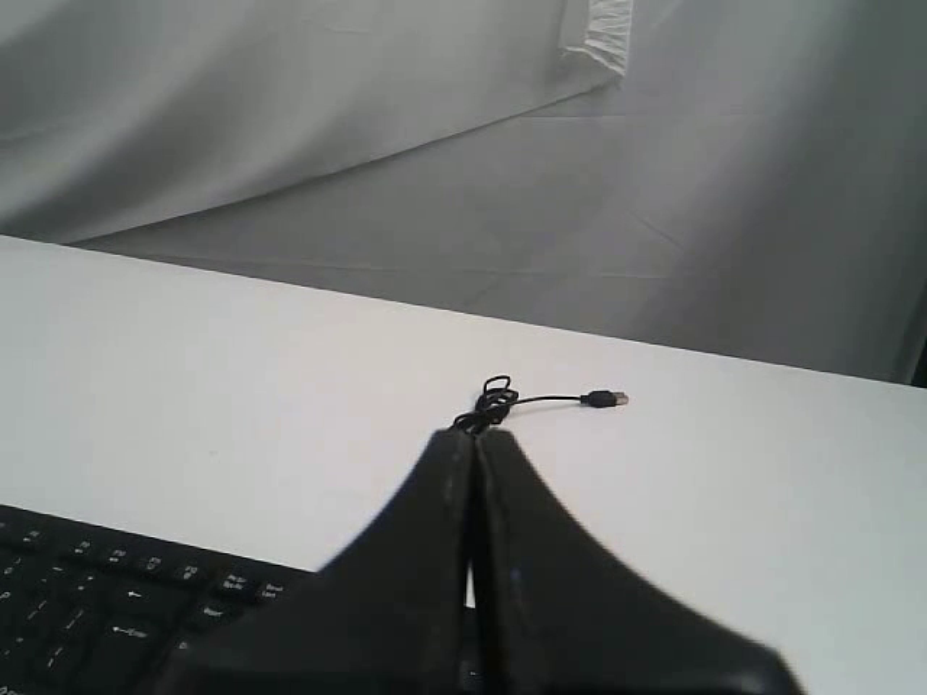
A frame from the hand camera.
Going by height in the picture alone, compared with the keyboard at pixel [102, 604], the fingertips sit higher.
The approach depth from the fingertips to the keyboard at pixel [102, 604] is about 0.161 m.
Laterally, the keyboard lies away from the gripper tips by 0.163 m left.
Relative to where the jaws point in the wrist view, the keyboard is 0.161 m down.
